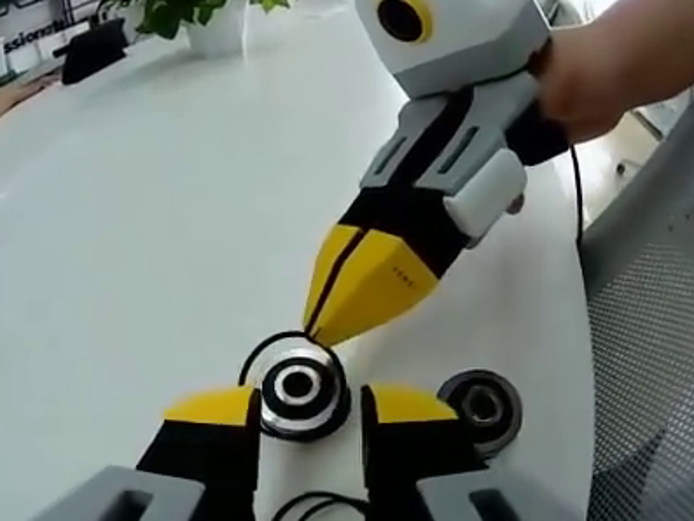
nearer of the spot at pixel <145, 373> and the spot at pixel <343, 520>:
The spot at pixel <343, 520>
the wheel seen at <303, 394> depth value:
15.1 cm
the spot at pixel <119, 451>/the spot at pixel <131, 100> farther from lens:
The spot at pixel <131, 100>
more distant: the spot at pixel <322, 116> or the spot at pixel <502, 479>:
The spot at pixel <322, 116>
the spot at pixel <549, 194> camera range:
28.1 cm
measured distance the wheel seen at <303, 394> to the spot at pixel <145, 373>:
9.2 cm
